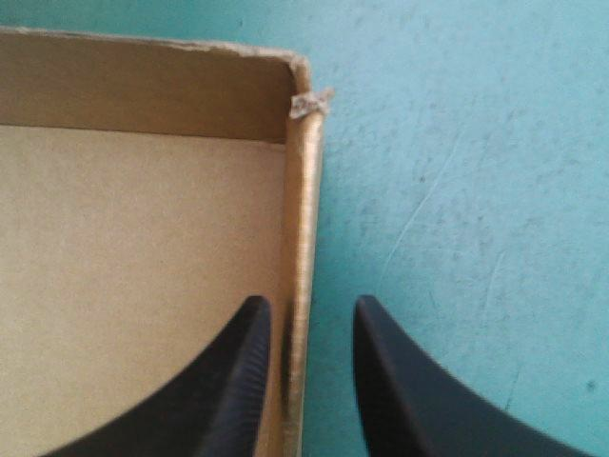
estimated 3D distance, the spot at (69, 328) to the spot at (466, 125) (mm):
207
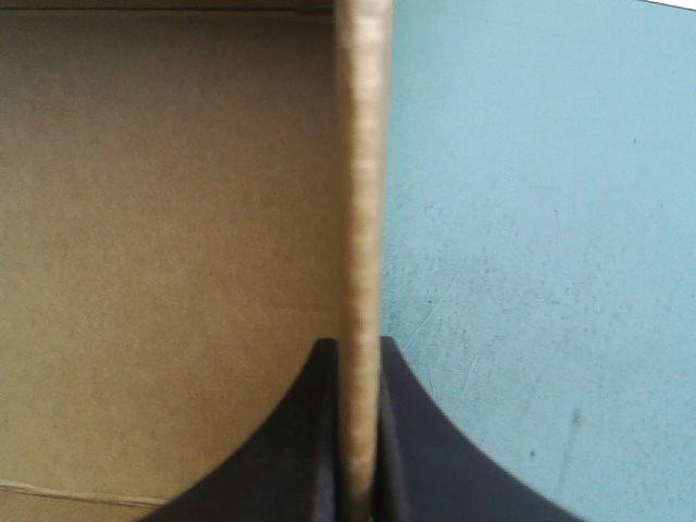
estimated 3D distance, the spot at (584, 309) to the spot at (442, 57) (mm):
237
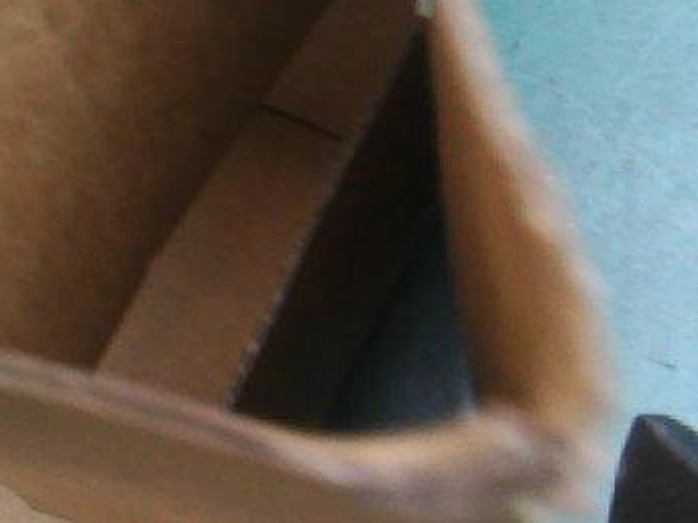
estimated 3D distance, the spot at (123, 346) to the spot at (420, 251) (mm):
77
